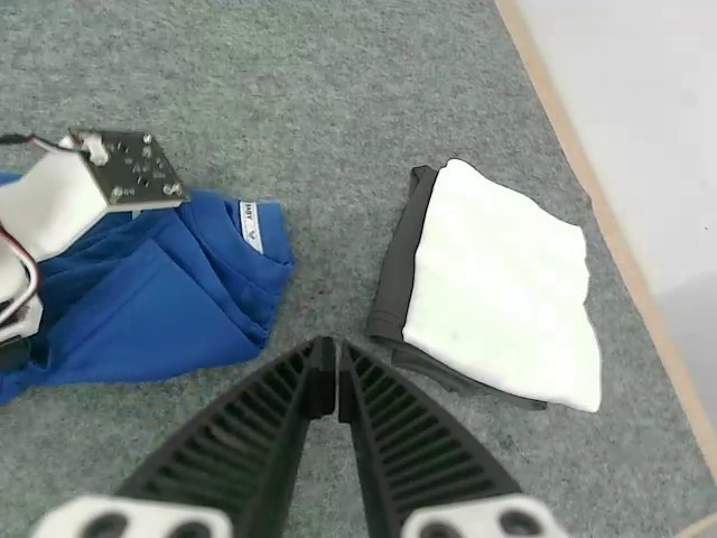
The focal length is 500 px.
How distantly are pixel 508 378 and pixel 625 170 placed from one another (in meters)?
0.296

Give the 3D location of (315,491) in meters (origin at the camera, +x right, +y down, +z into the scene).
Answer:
(-0.032, 0.133, 0.303)

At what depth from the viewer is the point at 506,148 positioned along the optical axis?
50.2 cm

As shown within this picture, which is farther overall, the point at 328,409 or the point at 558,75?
the point at 558,75

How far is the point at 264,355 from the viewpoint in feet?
1.078

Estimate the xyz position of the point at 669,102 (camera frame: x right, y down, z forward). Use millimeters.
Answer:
(278, -155, 470)

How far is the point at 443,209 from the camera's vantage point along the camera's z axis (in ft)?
1.280

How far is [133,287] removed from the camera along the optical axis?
274 millimetres

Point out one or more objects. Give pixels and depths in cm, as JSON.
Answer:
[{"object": "folded white shirt", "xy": [500, 286], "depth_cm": 37.6}, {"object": "dark shirt", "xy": [398, 281], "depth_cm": 36.5}]

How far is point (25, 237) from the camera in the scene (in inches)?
7.65

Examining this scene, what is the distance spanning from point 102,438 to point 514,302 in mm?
279

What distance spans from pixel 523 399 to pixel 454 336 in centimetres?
8.2

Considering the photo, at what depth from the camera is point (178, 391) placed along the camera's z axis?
0.301 m

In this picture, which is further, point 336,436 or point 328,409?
point 336,436

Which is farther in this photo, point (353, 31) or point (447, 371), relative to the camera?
point (353, 31)

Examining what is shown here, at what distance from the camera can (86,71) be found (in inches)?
14.26

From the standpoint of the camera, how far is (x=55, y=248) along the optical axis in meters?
0.197

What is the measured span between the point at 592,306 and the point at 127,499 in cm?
45.1
